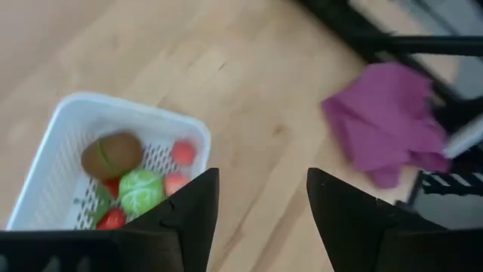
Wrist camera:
Input: Estimate the sideways and vertical offset of the green ball from the gripper's line of sight.
a: left 12.2 centimetres; down 9.0 centimetres
b: right 12.2 centimetres; up 9.0 centimetres
c: left 12.2 centimetres; up 9.0 centimetres
d: right 12.2 centimetres; down 9.0 centimetres
Output: a
Input: What about the red strawberry near (183, 152), within 9 centimetres of the jaw tips?
a: No
b: Yes
Output: a
Input: What's the approach distance from the fingertips to the green ball?
a: 6.9 centimetres
b: 13.2 centimetres
Output: b
